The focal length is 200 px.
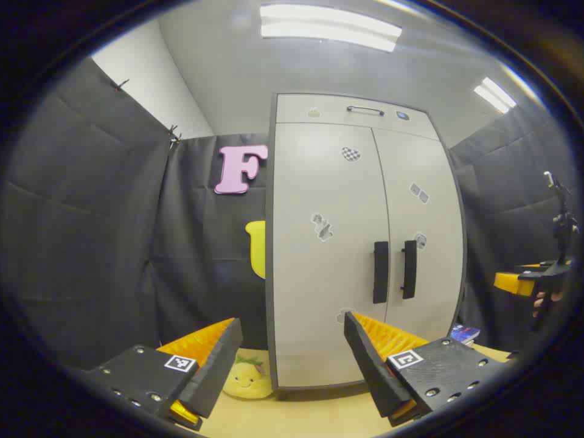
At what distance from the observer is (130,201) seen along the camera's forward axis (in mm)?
708

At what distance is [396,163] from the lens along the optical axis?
1.515 feet

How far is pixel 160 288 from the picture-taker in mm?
807

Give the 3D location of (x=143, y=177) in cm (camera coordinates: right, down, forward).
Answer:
(-81.5, -26.5, 81.7)

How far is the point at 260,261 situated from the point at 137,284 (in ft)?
2.123

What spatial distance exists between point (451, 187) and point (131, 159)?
54.54 inches

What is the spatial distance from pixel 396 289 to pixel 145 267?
42.38 inches

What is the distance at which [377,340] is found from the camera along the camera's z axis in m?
0.090

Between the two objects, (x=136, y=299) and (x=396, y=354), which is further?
(x=136, y=299)

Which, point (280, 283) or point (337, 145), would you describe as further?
point (337, 145)

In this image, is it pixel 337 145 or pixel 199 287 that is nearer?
pixel 337 145

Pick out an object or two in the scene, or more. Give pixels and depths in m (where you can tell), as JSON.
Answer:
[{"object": "wooden floor", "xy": [302, 413]}, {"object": "shoe cabinet", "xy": [326, 274], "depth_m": 0.406}, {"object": "top drawer", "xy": [351, 112], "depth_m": 0.502}]

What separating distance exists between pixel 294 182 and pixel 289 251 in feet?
0.589

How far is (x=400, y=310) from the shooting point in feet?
1.273

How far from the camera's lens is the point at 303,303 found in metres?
0.393

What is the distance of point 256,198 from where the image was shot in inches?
41.87

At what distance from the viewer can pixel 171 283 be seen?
2.733 feet

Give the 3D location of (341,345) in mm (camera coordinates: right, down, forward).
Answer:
(125, 353, 374)
